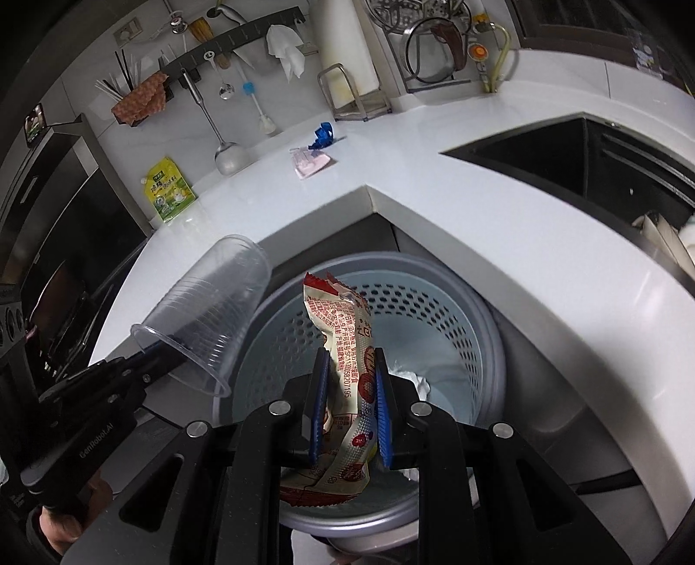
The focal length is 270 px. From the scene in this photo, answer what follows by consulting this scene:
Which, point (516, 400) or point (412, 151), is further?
point (412, 151)

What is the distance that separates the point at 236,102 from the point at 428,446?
2.788 feet

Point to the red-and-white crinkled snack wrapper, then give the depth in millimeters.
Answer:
[343,330], 117 millimeters

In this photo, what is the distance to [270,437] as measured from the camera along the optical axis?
65 mm

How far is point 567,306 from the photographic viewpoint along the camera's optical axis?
9.8cm

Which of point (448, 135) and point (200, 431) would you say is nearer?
point (200, 431)

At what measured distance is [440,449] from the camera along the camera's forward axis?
0.06m

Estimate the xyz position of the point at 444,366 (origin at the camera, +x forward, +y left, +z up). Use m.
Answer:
(0.322, -0.123, -0.090)

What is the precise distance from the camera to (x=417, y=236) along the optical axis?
220 millimetres

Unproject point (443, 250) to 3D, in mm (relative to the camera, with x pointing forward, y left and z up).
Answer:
(188, -70, 34)

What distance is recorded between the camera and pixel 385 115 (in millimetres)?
528

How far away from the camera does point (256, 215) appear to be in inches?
12.39

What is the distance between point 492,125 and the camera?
0.961 ft

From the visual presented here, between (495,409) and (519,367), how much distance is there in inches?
1.71

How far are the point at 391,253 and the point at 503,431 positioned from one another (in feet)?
0.73

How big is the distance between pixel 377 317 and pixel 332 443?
258mm

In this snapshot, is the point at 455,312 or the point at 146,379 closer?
the point at 146,379

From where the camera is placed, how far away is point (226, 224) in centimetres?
34.7

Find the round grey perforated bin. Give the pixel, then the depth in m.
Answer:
(478, 322), 0.183 m
